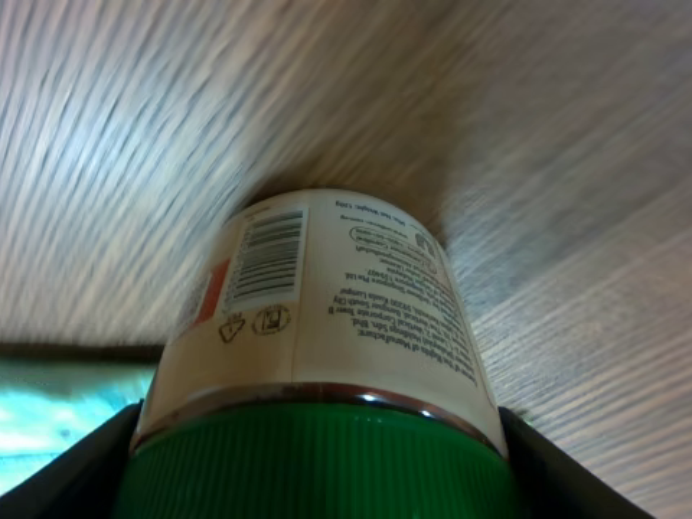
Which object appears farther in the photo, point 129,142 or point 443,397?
point 129,142

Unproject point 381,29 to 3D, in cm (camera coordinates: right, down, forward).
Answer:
(0.7, -4.5, 9.1)

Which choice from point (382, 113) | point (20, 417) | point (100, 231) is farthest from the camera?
point (20, 417)

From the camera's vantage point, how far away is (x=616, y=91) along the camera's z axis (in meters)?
0.10

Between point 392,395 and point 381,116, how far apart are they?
0.06m

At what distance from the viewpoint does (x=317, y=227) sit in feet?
0.32

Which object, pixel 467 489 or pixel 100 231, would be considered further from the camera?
pixel 100 231

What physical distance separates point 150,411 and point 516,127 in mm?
91

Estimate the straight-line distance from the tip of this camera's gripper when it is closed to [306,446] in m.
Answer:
0.04

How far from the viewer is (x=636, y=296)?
0.13 m

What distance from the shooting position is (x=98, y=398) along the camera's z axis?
143 mm

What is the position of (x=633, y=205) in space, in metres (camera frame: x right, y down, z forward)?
(0.067, -0.013, 0.113)

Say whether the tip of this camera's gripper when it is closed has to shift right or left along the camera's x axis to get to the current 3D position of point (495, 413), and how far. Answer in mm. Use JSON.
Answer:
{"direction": "right", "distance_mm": 32}

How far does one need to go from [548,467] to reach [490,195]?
63mm

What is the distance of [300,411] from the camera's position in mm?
63

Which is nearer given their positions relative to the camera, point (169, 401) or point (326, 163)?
point (169, 401)

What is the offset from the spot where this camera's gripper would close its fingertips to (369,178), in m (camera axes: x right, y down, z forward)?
(0.011, -0.054, 0.016)

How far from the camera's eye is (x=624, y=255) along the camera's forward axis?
0.12m

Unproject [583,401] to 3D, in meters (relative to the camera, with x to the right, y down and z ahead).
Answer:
(0.078, 0.047, 0.158)

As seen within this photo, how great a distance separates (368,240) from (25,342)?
134mm

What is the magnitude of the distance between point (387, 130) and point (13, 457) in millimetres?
168

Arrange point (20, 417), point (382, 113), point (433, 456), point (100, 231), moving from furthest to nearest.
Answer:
point (20, 417) > point (100, 231) > point (382, 113) > point (433, 456)

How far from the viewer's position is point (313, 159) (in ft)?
0.36

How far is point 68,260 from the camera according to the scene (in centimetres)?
13.1

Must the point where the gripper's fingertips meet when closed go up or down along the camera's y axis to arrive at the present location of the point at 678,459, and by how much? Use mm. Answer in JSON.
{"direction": "down", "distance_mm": 38}

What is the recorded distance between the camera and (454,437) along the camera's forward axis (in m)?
0.07

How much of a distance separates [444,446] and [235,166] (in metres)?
0.08
